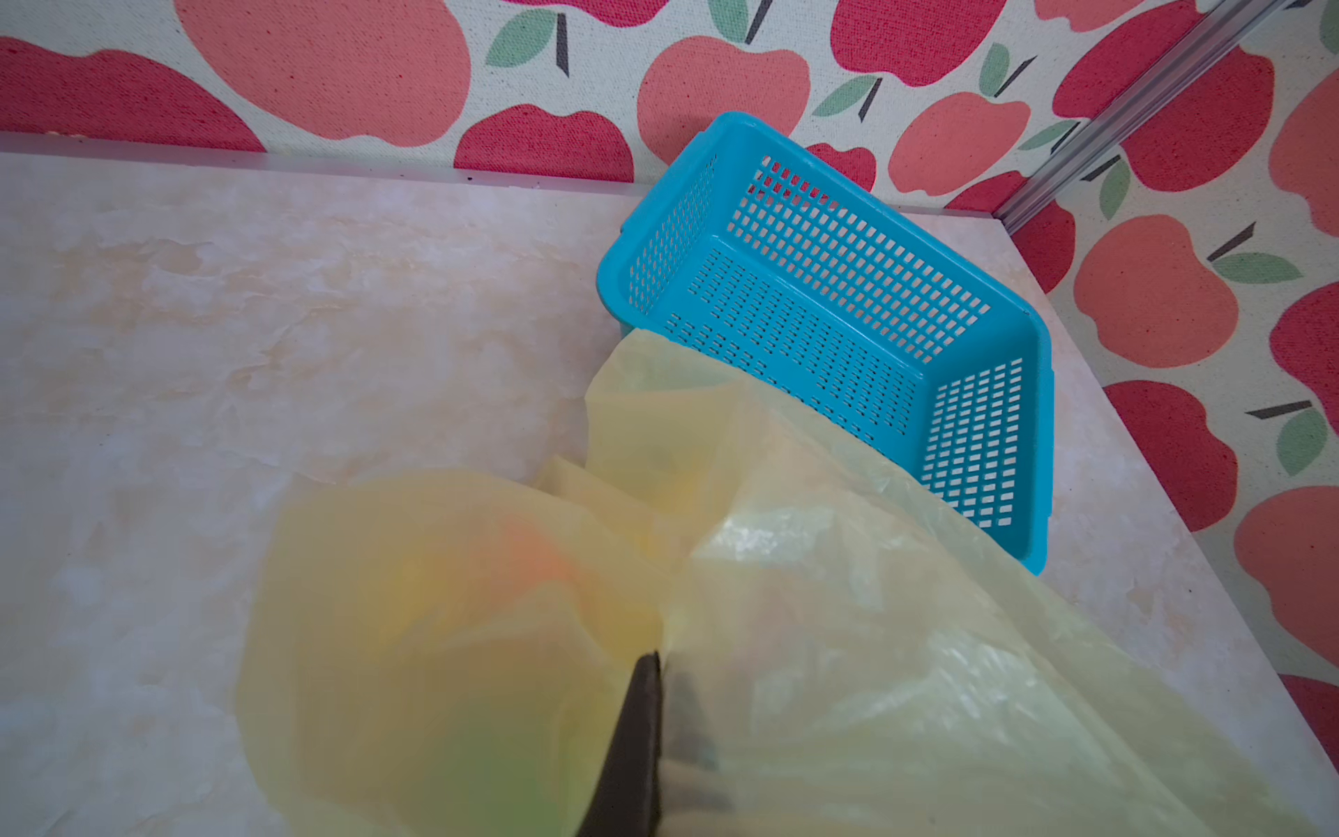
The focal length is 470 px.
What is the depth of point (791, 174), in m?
0.433
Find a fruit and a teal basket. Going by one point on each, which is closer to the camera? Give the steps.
Fruit: pixel (1160, 303), depth ~ 59.1 cm
Teal basket: pixel (760, 263), depth ~ 49.5 cm
Comparison: 49.5 < 59.1
Closer to the camera: teal basket
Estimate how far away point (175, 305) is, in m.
0.321
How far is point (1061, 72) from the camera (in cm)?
54.3
